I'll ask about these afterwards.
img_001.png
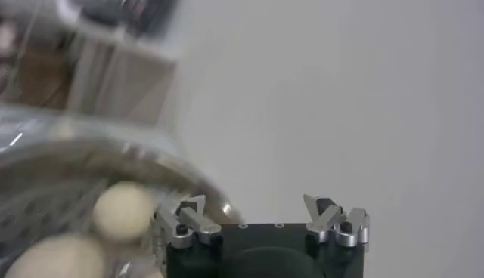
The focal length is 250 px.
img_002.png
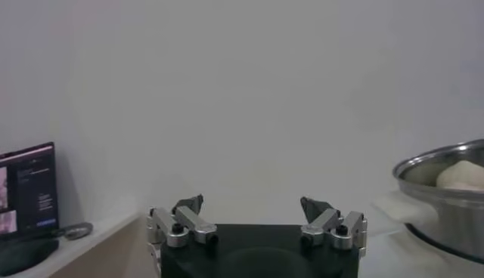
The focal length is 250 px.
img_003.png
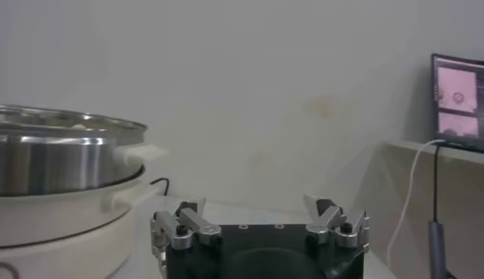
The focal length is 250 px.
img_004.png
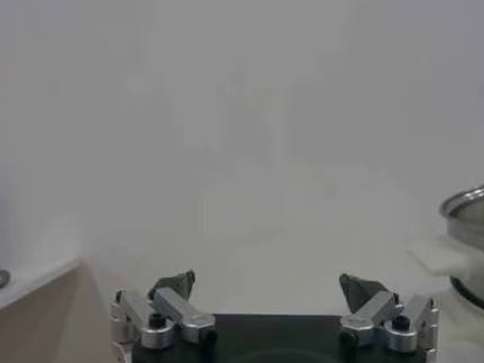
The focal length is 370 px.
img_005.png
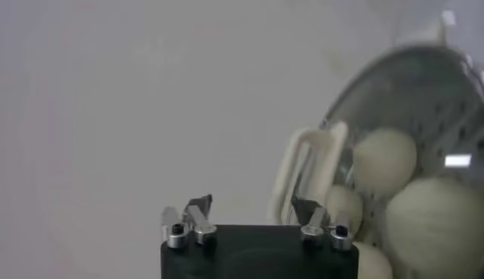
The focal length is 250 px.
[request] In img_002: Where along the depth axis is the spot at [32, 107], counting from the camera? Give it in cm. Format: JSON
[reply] {"value_cm": 73.2}
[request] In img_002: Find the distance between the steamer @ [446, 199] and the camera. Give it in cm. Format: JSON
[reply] {"value_cm": 25.9}
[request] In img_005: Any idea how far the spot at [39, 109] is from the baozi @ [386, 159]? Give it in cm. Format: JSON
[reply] {"value_cm": 68.1}
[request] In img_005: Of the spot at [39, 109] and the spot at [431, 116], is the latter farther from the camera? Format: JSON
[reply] {"value": false}
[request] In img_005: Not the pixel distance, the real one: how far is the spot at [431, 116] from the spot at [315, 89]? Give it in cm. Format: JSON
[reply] {"value_cm": 39.3}
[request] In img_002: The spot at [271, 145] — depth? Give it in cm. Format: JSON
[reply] {"value_cm": 65.4}
